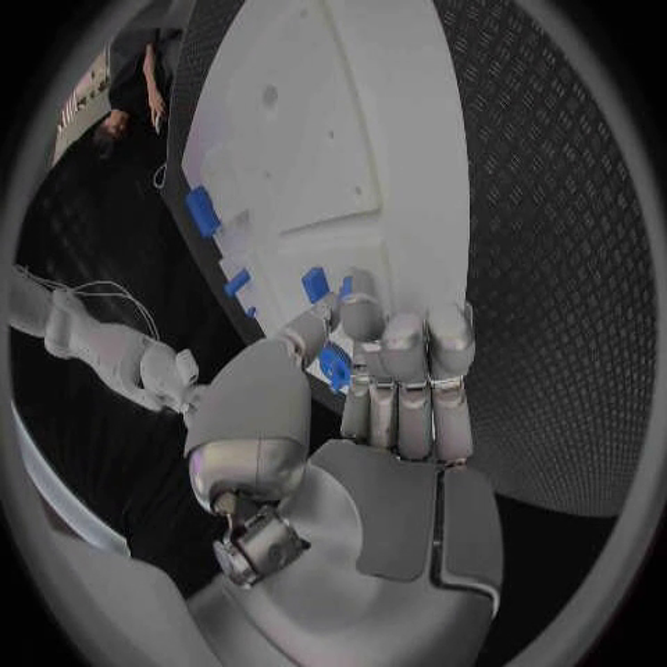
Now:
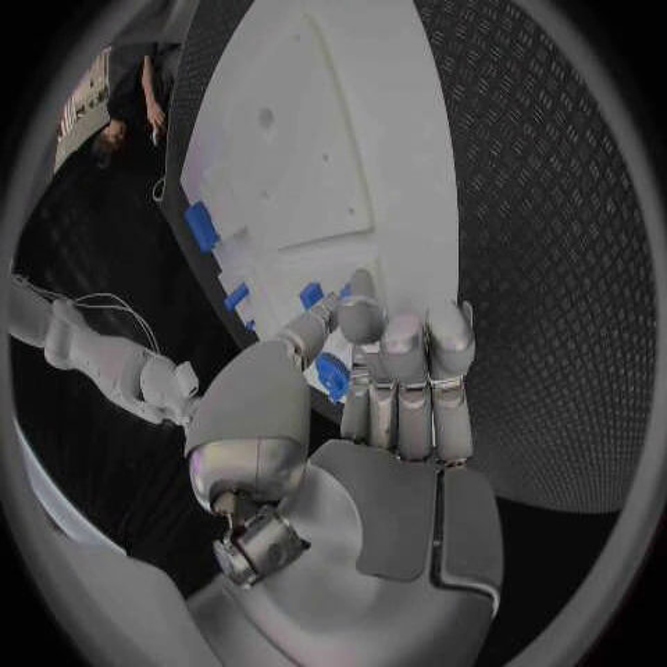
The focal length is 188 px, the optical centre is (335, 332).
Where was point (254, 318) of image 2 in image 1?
[255, 305]
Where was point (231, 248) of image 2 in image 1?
[232, 232]
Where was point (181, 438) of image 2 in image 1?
[181, 426]
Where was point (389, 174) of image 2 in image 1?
[398, 154]
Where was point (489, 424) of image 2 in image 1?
[493, 419]
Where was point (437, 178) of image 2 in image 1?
[447, 159]
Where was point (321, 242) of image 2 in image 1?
[325, 225]
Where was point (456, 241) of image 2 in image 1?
[466, 225]
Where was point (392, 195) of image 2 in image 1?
[401, 175]
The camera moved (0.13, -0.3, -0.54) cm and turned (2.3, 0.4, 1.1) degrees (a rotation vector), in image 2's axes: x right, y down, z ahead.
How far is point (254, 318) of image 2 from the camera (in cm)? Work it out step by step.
Match in image 1: (255, 305)
Lens distortion: small
Corrected for the turn = (255, 305) rotated by (-2.3, -0.4, -1.1) degrees = (253, 314)
Disparity in y = 314 - 318 = -4 px, too small to triangulate
Estimated depth ~ 31.5 cm
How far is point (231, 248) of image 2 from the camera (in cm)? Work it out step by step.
Match in image 1: (232, 232)
Lens distortion: too large to triangulate
Estimated depth ~ 24.7 cm
